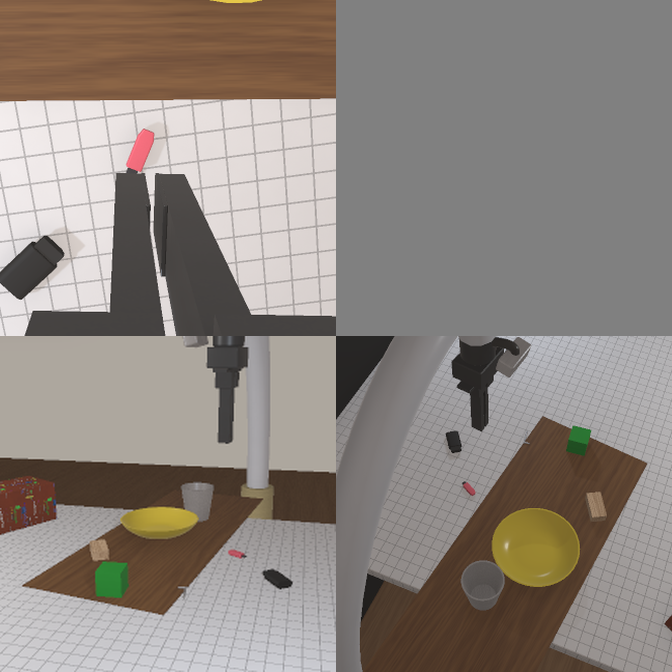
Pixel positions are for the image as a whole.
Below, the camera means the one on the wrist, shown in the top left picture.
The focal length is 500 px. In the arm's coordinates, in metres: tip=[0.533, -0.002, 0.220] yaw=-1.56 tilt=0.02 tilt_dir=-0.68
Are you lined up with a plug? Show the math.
Plug: at (140, 151)
Spot straight below the gripper: (130, 118)
Gap right in the image: about 0.008 m
Gap up in the image: about -0.023 m
Image right, in the arm's axes = (cos(yaw), sin(yaw)) = (cos(-1.56), sin(-1.56)) = (0.011, -1.000)
Image up, in the arm's axes = (-sin(yaw), cos(yaw)) = (1.000, 0.011)
Move = gap right * image right + gap up * image up = 0.008 * (0.011, -1.000) + (-0.023) * (1.000, 0.011) = (-0.023, -0.008) m
Goal = tip + move = (0.533, -0.002) + (-0.023, -0.008) = (0.510, -0.010) m
Distance to move = sqrt((-0.023)^2 + (-0.008)^2) = 0.024 m
Lined up (within 0.02 m)? 0.024 >= 0.02, so no
